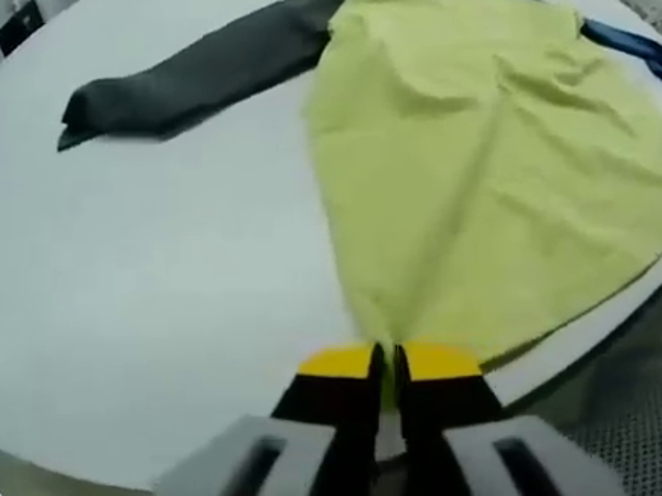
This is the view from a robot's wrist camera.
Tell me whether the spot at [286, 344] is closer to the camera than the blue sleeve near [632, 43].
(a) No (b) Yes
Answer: b
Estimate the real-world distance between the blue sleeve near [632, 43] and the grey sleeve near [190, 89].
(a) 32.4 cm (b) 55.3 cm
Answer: b
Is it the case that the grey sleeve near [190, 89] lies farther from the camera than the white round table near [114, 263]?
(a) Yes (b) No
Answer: a
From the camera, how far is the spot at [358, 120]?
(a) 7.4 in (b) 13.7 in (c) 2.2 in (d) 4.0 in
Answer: a
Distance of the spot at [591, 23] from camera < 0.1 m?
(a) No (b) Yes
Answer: a
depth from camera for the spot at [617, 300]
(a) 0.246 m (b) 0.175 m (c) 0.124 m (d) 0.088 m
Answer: c
